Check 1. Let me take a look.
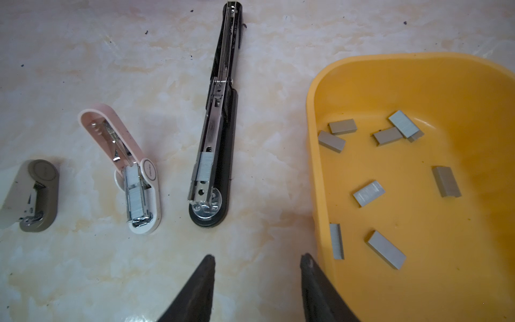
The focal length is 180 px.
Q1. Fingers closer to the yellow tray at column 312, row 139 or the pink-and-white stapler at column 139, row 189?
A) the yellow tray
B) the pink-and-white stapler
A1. A) the yellow tray

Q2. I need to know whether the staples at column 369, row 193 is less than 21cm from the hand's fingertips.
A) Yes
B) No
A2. A) Yes

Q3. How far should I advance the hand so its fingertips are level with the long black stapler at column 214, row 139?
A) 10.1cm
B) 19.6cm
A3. A) 10.1cm

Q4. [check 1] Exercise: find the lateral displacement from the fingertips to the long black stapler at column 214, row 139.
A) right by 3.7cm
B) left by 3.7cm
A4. B) left by 3.7cm

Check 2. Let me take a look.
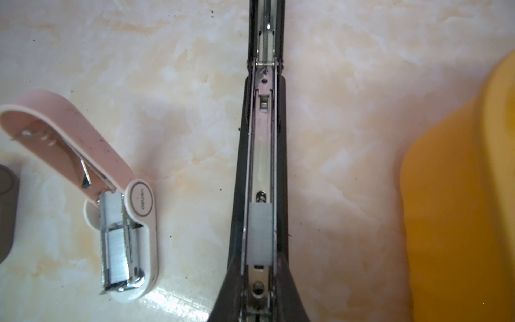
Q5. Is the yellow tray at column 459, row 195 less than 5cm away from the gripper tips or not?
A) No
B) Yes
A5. A) No

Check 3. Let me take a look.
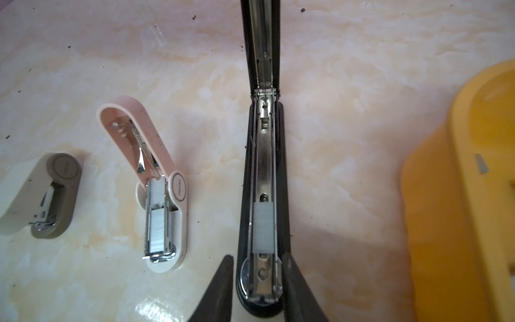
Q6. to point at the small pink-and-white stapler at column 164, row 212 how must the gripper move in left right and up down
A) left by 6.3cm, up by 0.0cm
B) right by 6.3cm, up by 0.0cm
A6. A) left by 6.3cm, up by 0.0cm

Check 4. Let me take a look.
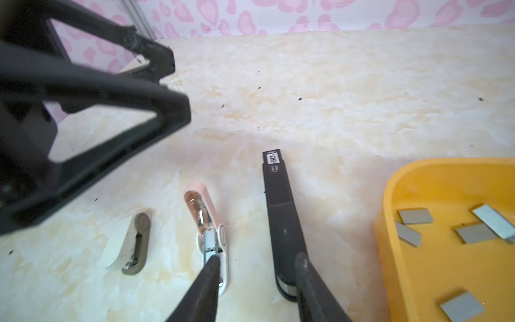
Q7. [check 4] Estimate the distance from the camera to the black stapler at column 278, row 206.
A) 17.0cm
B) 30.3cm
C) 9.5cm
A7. A) 17.0cm

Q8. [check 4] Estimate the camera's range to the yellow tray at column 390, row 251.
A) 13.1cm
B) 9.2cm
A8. A) 13.1cm

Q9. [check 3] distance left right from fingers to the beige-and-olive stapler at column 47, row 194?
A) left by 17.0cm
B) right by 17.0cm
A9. A) left by 17.0cm

